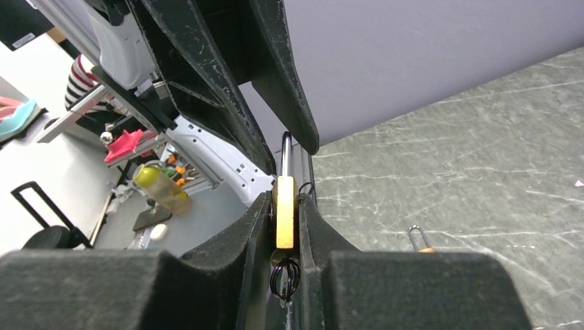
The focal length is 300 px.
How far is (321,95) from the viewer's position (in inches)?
29.29

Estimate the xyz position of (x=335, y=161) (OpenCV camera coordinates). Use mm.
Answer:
(95, -6, 742)

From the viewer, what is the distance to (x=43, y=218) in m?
1.786

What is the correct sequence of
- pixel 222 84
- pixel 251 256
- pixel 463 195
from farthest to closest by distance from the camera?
pixel 463 195 → pixel 222 84 → pixel 251 256

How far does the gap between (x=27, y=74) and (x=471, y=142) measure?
3526 millimetres

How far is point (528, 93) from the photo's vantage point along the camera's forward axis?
62.1 centimetres

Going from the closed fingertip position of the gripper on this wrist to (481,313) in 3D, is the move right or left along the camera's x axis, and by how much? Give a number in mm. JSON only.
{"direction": "right", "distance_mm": 24}

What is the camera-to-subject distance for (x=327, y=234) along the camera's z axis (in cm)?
9.1

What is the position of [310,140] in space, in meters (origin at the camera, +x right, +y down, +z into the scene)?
(0.007, -0.012, 0.155)

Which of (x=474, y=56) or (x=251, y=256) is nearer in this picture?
(x=251, y=256)

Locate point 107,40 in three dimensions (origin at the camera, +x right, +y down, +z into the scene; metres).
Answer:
(-0.223, -0.145, 0.348)

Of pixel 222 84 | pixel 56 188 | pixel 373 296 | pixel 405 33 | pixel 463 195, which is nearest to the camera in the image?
pixel 373 296

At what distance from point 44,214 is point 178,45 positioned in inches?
92.06

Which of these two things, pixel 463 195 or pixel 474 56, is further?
pixel 474 56

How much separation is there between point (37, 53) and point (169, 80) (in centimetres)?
372.6

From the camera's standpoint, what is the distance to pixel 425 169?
1.992 feet

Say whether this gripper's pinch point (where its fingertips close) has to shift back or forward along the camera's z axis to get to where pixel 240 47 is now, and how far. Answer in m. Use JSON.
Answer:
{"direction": "forward", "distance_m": 0.032}

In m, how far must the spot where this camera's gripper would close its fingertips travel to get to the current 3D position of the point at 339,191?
0.532

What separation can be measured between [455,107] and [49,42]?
12.678 feet

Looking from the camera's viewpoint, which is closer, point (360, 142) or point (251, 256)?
point (251, 256)

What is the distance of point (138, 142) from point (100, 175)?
203.6cm

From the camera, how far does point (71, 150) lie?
2747mm

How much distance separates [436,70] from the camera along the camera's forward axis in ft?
2.326

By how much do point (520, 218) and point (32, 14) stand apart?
3.608 feet

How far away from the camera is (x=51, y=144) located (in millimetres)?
2599

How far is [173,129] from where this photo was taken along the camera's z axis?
474 millimetres

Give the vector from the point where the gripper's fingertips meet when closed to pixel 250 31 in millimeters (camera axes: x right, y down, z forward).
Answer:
(-20, -90, 12)
